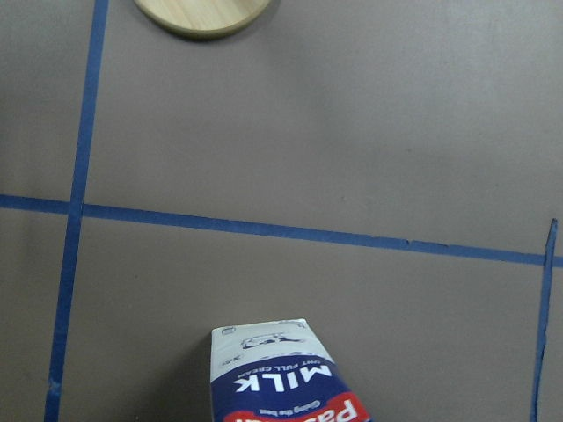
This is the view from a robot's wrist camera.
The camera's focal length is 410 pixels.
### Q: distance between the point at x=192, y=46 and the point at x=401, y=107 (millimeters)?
178

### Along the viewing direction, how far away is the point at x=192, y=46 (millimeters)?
321

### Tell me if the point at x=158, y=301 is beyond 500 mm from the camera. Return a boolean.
False

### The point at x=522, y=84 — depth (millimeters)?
361

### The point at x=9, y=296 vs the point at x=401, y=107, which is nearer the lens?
point at x=9, y=296

